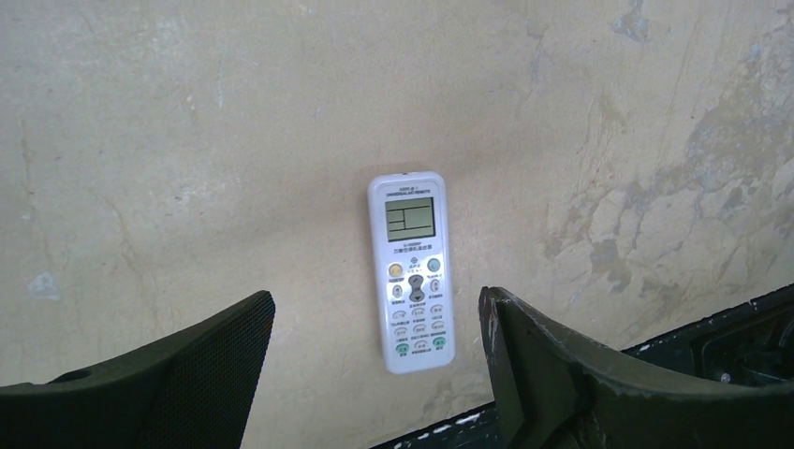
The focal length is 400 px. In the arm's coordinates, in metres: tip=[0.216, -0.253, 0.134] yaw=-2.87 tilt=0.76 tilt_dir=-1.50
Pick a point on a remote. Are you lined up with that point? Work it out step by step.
Remote: pixel (406, 195)
Spot straight below the gripper: (354, 245)
Offset right in the picture ≈ 0.031 m
Offset up in the picture ≈ 0.033 m
Picture right, in the arm's axes = (cos(yaw), sin(yaw)) = (cos(-2.87), sin(-2.87)) = (-0.963, -0.268)
Picture up, in the arm's axes = (-sin(yaw), cos(yaw)) = (0.268, -0.963)
Move = offset right * picture right + offset up * picture up = 0.031 * (-0.963, -0.268) + 0.033 * (0.268, -0.963) = (-0.021, -0.040) m
Target = tip + move = (0.216, -0.253) + (-0.021, -0.040) = (0.195, -0.293) m
Distance to move = sqrt((-0.021)^2 + (-0.040)^2) = 0.045 m
Lined up (within 0.02 m)? 0.045 >= 0.02, so no
